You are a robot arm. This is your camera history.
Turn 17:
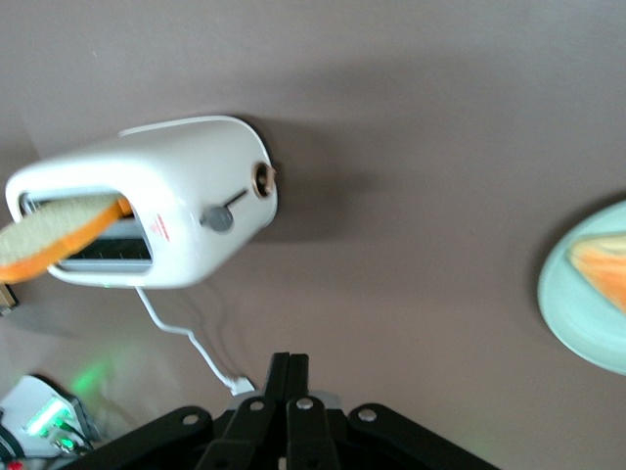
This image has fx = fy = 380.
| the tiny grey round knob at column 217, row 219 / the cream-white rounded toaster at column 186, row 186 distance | 3.6 centimeters |
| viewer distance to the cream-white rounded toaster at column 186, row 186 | 30.0 centimeters |
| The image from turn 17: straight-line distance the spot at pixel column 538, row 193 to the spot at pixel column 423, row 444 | 33.4 centimeters |
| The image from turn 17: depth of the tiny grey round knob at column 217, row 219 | 30.7 centimeters |
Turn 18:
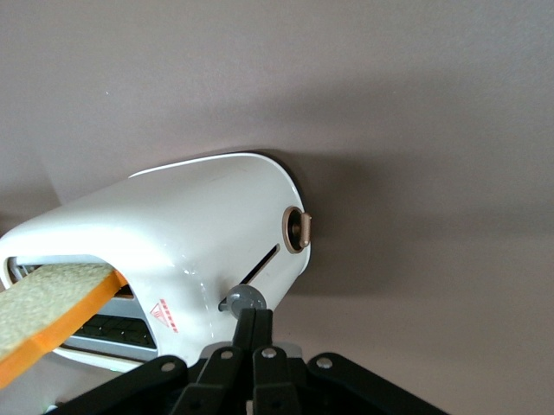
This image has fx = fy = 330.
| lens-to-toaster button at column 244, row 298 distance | 18.4 centimeters |
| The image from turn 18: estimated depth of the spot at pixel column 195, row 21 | 29.1 centimeters |
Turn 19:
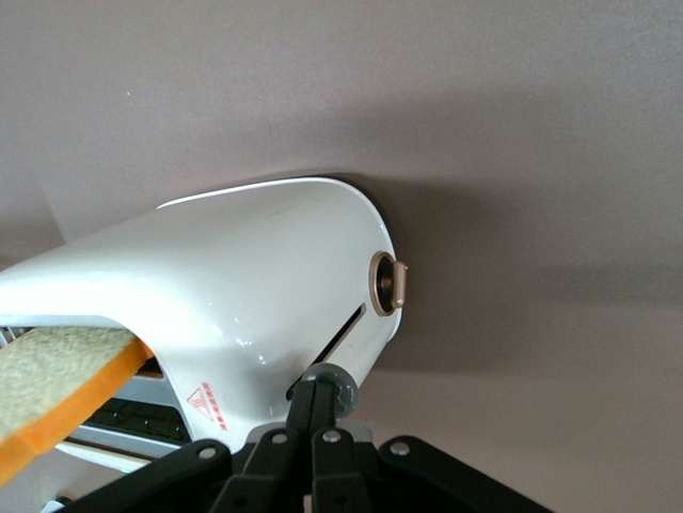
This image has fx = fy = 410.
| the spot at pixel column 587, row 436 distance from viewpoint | 28.4 centimeters |
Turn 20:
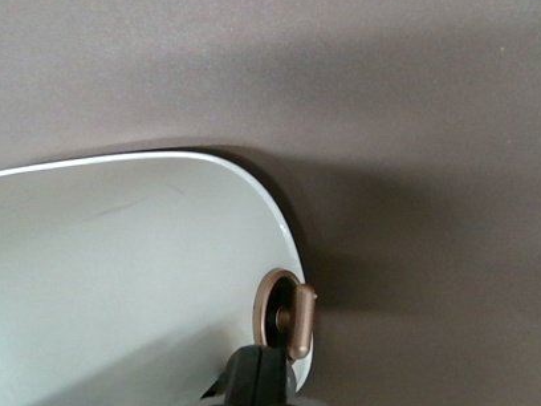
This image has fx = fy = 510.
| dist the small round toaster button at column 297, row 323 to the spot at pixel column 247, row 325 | 2.5 centimeters |
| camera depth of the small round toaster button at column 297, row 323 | 20.2 centimeters |
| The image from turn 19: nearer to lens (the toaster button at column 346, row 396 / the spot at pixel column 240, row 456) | the spot at pixel column 240, row 456 |
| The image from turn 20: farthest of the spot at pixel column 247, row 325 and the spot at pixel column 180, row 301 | the spot at pixel column 247, row 325 |
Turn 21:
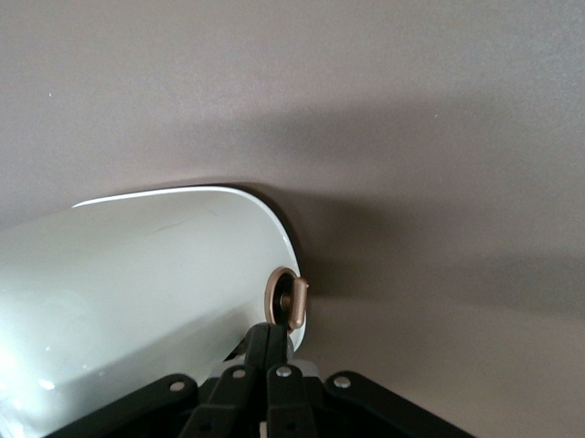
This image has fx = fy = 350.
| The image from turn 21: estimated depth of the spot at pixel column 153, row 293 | 13.7 centimeters |
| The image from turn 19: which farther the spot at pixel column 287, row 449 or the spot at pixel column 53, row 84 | the spot at pixel column 53, row 84 |
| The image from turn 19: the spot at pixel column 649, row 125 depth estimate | 20.5 centimeters |
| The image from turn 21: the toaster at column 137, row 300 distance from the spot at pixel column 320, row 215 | 12.6 centimeters |
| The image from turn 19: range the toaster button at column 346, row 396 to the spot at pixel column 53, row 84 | 39.5 centimeters |
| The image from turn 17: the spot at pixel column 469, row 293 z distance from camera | 42.4 centimeters |
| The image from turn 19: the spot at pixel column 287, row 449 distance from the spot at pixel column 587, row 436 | 26.6 centimeters |
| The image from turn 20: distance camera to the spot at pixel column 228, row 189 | 21.0 centimeters |
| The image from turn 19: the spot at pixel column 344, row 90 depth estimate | 26.1 centimeters |
